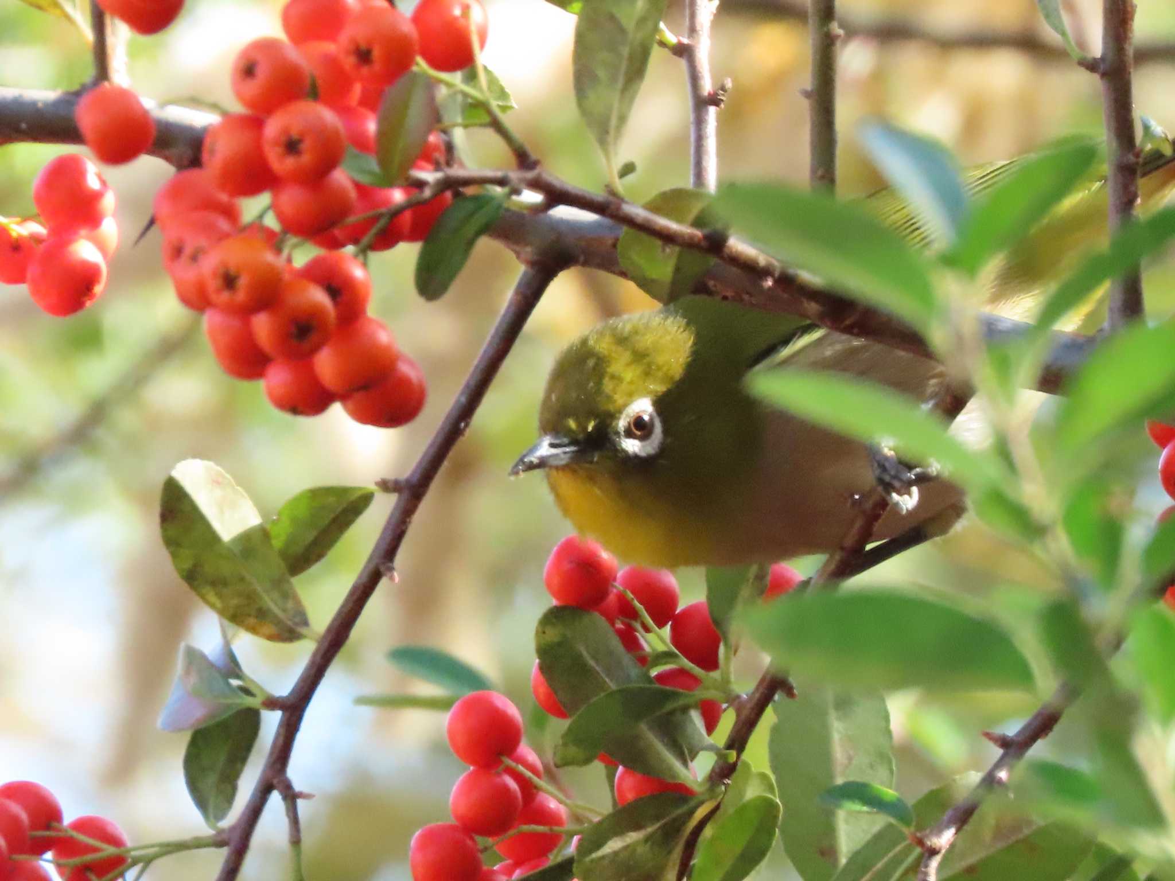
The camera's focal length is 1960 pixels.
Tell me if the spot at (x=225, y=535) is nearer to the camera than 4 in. no
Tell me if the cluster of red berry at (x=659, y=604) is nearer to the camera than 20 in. yes
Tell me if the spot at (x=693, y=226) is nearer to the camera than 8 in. yes
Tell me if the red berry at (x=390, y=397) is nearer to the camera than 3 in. no
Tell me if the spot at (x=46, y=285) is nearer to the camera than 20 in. yes
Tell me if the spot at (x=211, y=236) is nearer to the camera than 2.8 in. no
